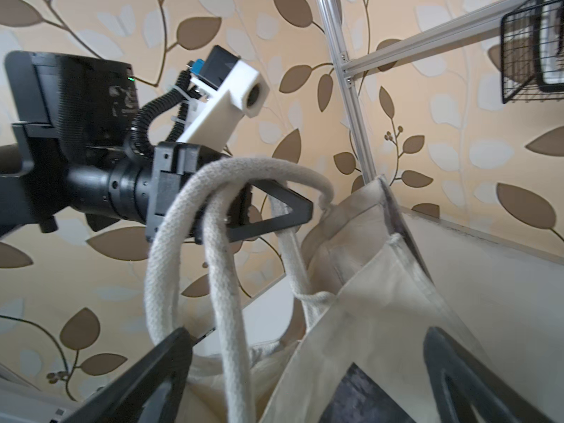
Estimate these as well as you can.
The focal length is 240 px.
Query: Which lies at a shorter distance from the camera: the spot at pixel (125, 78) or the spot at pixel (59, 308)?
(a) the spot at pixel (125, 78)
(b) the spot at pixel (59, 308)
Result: (a)
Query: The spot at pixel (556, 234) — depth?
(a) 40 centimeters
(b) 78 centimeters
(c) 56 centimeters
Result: (a)
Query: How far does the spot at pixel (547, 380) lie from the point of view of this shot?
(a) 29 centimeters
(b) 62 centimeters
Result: (a)
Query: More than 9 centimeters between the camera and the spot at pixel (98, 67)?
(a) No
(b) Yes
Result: (b)
